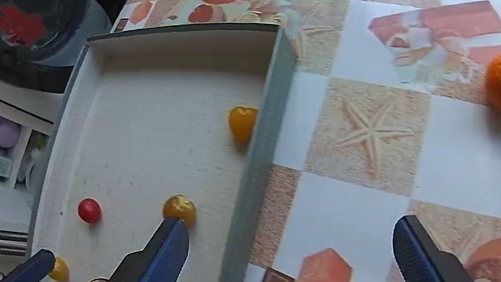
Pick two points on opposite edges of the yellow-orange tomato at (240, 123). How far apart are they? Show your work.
Actual span ≈ 2.2 cm
Edge pixels: (236, 140), (245, 107)
Span in the image = √((245 − 236)² + (140 − 107)²) = 34 px
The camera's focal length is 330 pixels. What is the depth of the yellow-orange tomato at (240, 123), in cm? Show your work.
Depth = focal length × actual span ÷ span in the image = 330 × 2.2 ÷ 34 = 21.4 cm
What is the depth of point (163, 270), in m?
0.088
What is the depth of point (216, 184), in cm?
20.9
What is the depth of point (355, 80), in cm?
20.3
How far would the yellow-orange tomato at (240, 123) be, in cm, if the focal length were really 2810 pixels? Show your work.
Depth = focal length × actual span ÷ span in the image = 2810 × 2.2 ÷ 34 = 181.8 cm
